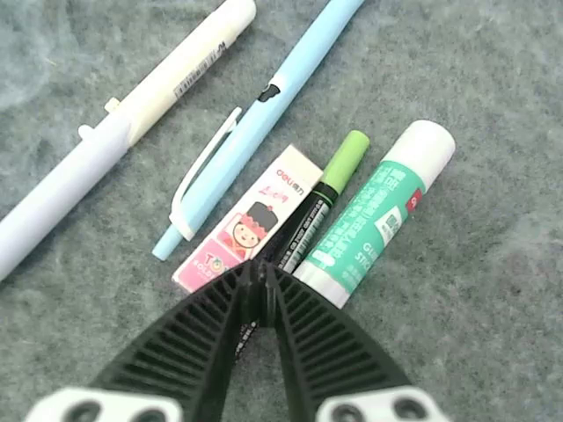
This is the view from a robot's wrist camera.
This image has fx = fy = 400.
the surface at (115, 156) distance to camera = 5.4 inches.
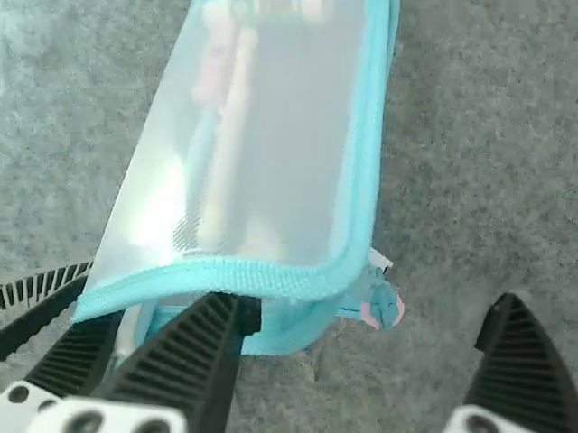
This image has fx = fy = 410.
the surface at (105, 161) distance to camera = 10.9 inches.
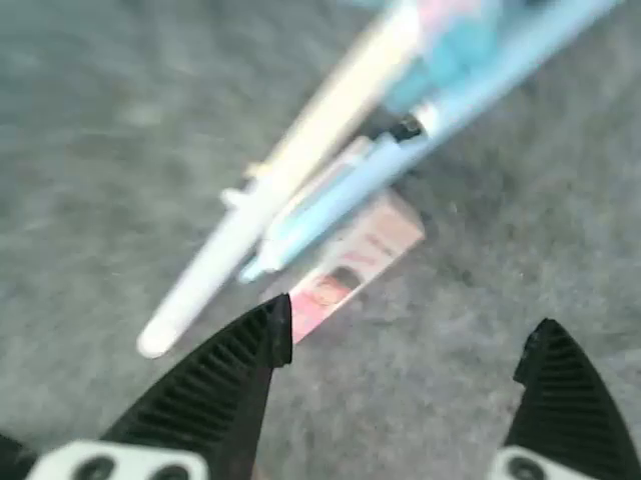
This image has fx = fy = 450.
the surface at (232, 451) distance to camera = 3.3 inches.
